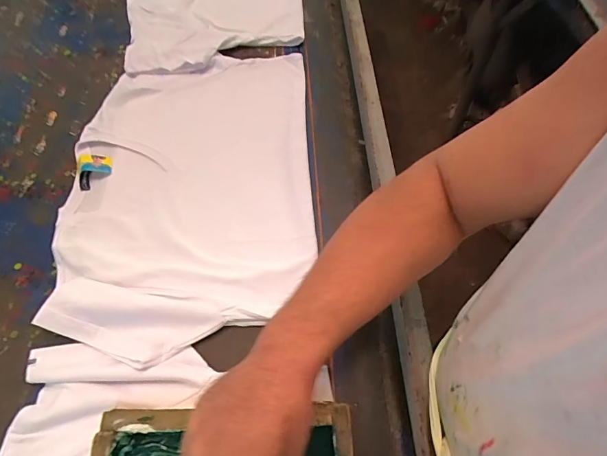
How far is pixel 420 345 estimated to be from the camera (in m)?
0.474

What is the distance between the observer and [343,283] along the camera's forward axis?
328mm

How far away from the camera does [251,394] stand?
0.293 meters

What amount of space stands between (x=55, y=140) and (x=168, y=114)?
20.6 cm

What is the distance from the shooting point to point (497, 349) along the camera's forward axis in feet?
1.050

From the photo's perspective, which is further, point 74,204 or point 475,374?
point 74,204

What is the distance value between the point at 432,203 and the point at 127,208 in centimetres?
45.4

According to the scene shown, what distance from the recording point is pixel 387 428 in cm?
44.4

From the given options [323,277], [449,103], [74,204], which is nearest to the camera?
[323,277]

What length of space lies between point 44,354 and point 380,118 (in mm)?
595

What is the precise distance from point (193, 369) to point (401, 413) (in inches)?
10.01

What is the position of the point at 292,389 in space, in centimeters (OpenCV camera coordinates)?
(-0.8, 12.4, 29.5)

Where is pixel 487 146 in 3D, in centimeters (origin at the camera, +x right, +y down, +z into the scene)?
(15.6, -6.9, 32.5)

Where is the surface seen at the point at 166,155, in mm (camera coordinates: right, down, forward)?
(-223, -118, 625)

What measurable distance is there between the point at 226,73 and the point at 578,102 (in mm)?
596

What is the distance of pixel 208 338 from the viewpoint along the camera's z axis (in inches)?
18.90

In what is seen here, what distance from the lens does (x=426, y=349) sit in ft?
1.553

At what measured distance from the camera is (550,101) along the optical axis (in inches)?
10.68

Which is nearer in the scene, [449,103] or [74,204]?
[74,204]

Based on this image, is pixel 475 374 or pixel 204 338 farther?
pixel 204 338

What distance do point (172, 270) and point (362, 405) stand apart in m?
0.296

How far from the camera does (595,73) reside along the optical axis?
236mm

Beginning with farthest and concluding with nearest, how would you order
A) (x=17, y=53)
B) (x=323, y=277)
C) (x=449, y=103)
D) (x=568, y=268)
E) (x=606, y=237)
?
(x=449, y=103) → (x=17, y=53) → (x=323, y=277) → (x=568, y=268) → (x=606, y=237)
